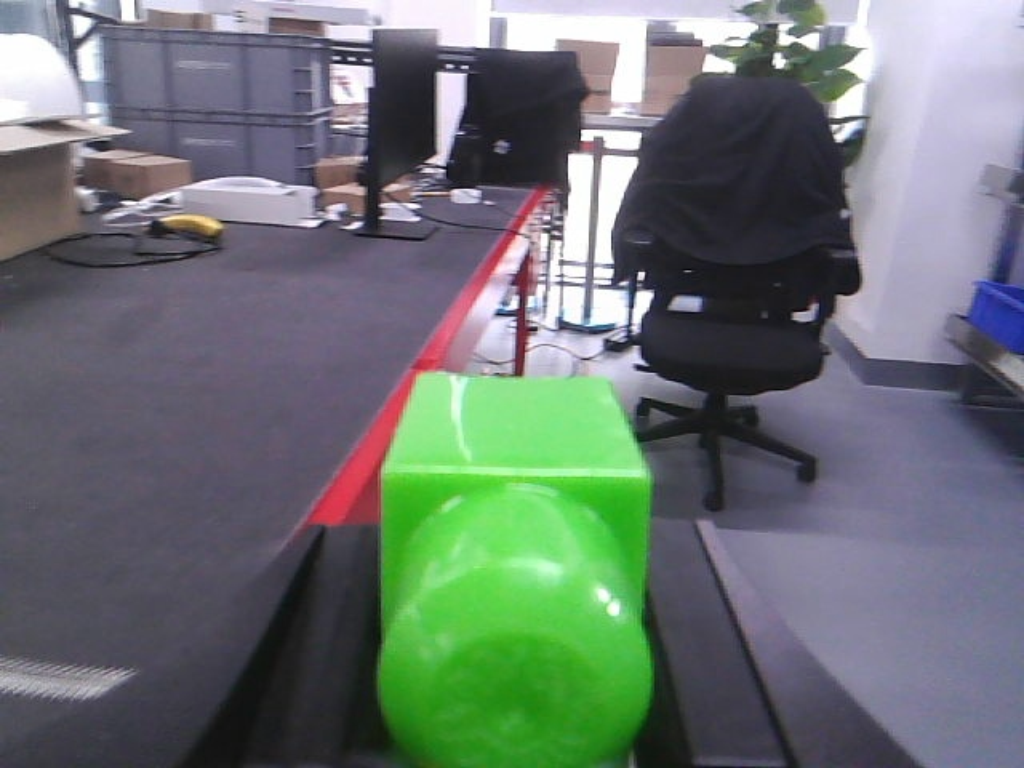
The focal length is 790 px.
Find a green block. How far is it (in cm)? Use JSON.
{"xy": [516, 480], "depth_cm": 9.3}
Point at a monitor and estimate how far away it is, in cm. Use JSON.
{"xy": [400, 130], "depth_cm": 169.8}
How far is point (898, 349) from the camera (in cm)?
291.6
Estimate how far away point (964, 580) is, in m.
1.89
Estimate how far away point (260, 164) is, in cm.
219.9
